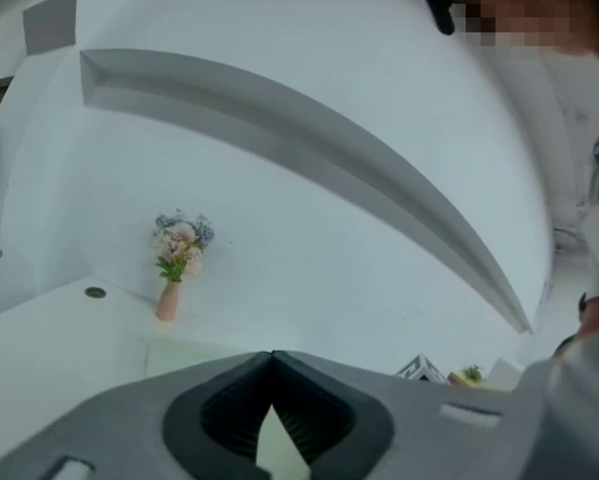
- Estimate the camera's range to the point at (272, 188).
- 23.8 inches
- Distance from the pink vase at (167, 301) to the point at (270, 241)?
- 14.8 inches
- Depth estimate for the pink vase at (167, 301), please.
- 17.8 inches
